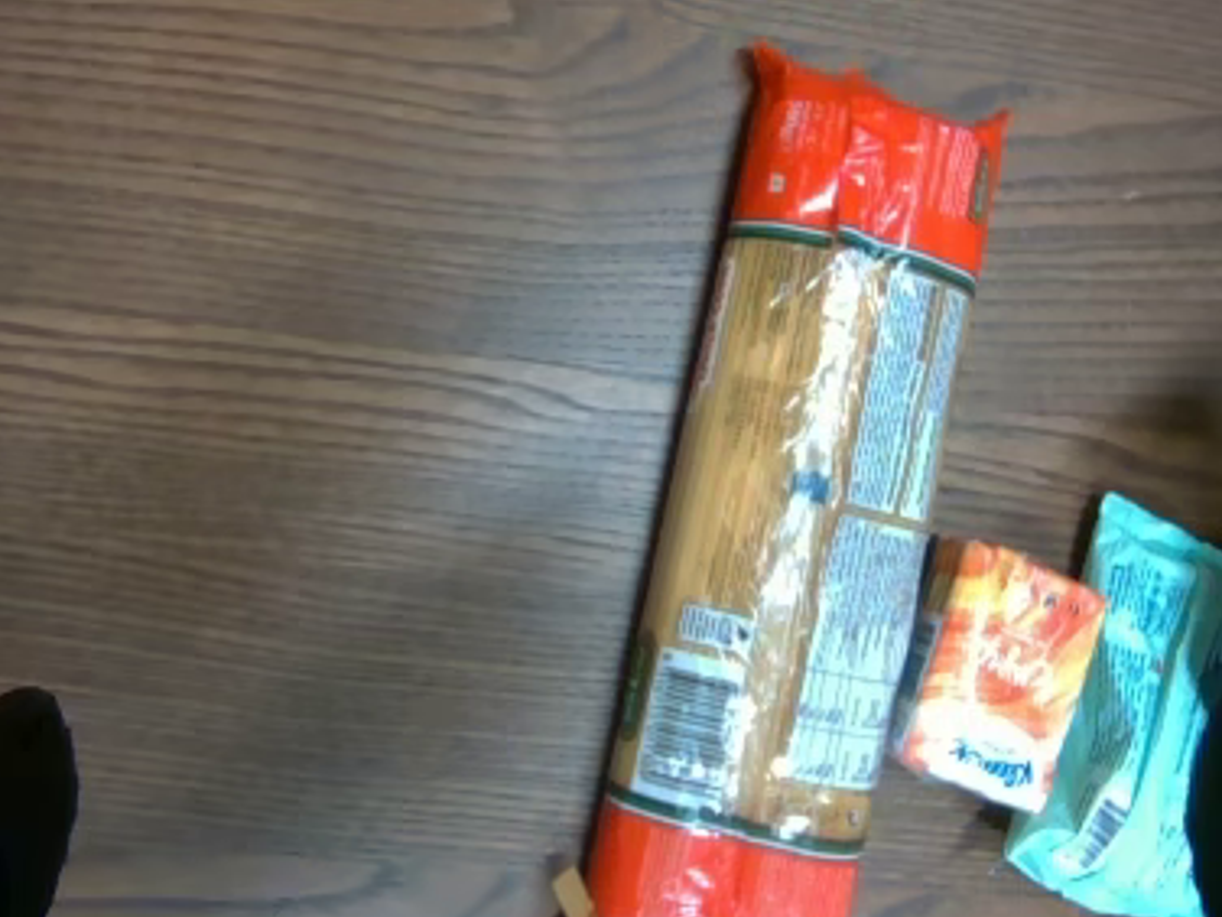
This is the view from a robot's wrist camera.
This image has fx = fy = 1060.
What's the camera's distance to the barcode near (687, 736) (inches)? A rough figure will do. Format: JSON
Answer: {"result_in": 12}
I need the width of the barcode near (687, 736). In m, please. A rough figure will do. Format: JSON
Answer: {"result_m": 0.03}
